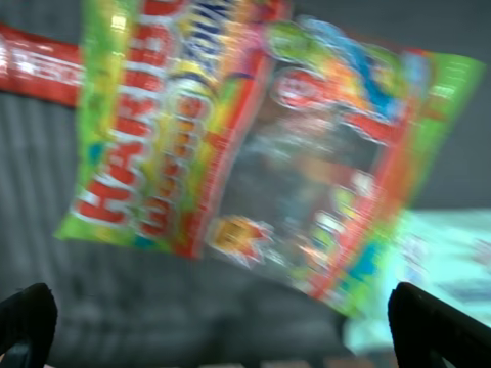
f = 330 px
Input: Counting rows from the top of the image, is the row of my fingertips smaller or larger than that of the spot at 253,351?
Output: smaller
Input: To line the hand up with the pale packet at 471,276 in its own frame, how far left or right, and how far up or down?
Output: 0.13 m to the right, then 0.05 m down
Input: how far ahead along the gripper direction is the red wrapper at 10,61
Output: 0.10 m
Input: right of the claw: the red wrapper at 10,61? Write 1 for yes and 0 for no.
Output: 0
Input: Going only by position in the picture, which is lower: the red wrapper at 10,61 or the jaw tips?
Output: the jaw tips
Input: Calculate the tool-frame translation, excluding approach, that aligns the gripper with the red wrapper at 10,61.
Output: 0.10 m to the left, then 0.06 m up
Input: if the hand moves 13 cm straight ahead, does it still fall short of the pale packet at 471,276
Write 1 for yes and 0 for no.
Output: 0
